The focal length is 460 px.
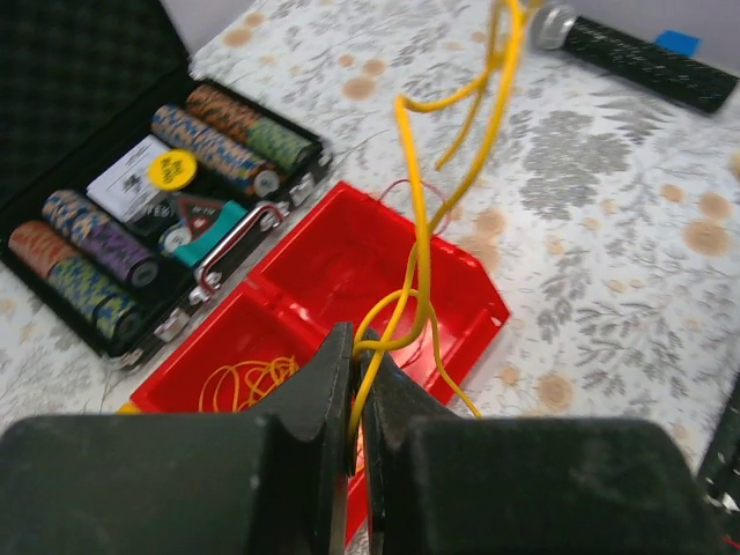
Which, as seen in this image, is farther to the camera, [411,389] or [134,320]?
[134,320]

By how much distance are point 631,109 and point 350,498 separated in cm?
55.8

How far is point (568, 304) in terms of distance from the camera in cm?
41.0

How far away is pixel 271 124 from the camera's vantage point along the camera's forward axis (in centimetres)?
47.5

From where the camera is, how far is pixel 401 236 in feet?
1.24

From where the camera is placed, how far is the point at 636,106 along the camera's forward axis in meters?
0.51

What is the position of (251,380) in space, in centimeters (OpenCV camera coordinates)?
(-9.6, 8.7, 39.7)

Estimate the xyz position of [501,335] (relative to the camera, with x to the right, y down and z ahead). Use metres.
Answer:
(0.124, 0.048, 0.402)

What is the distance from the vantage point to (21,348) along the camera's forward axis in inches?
16.99

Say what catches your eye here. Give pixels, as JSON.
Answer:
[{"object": "yellow cable", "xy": [417, 250]}]

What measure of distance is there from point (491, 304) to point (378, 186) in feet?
0.62

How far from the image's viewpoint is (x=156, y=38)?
0.49 metres

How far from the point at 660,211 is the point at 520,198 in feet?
0.45

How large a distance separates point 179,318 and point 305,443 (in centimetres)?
39.5

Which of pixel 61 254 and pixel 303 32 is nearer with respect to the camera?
pixel 61 254

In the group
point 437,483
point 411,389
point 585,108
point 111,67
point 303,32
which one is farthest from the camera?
point 303,32

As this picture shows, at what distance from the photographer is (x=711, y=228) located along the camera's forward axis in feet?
1.42

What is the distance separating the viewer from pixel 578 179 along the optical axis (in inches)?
18.42
